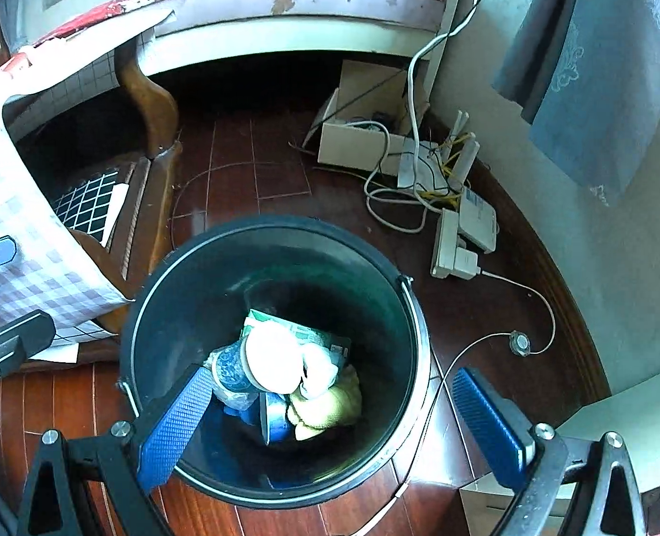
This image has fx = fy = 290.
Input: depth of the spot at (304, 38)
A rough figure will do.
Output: Roughly 0.55 m from the viewpoint.
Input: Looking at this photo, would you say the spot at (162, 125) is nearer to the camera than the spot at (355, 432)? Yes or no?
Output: no
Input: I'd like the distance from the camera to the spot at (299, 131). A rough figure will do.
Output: Around 0.79 m.
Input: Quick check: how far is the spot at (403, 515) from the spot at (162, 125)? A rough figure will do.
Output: About 0.85 m apart.
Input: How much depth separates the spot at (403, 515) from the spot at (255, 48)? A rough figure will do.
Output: 0.24 m more distance.
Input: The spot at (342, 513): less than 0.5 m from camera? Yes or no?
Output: yes
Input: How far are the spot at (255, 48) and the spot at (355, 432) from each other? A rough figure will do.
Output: Around 0.77 m.
